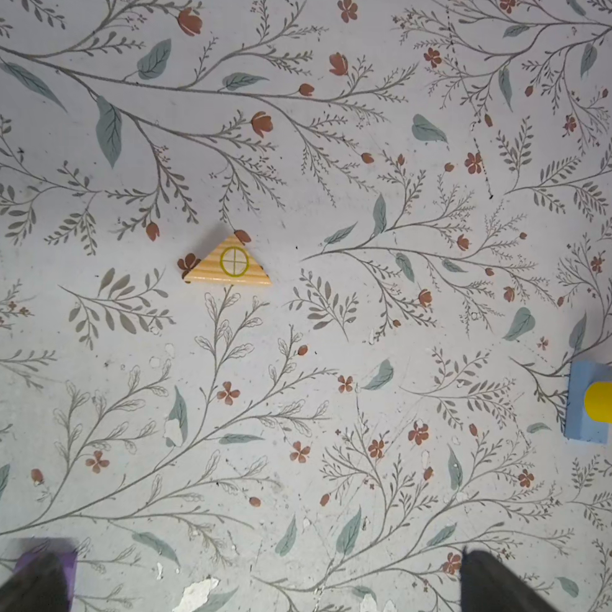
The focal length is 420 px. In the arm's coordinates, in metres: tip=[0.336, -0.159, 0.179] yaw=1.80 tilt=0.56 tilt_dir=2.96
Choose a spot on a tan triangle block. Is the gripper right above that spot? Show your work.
Tan triangle block: at (229, 264)
Going straight down, the gripper lands at: (195, 436)
Error right in the image ≈ 0.020 m
Error up in the image ≈ 0.101 m
Image right, in the arm's axes = (cos(yaw), sin(yaw)) = (cos(1.80), sin(1.80)) = (-0.227, 0.974)
Image up, in the arm's axes = (-sin(yaw), cos(yaw)) = (-0.974, -0.227)
Move = error right * image right + error up * image up = 0.020 * (-0.227, 0.974) + 0.101 * (-0.974, -0.227) = (-0.103, -0.003) m
Target = tip + move = (0.336, -0.159) + (-0.103, -0.003) = (0.233, -0.162) m
Distance to move = sqrt((-0.103)^2 + (-0.003)^2) = 0.103 m
Lined up (within 0.02 m)? 0.103 >= 0.02, so no
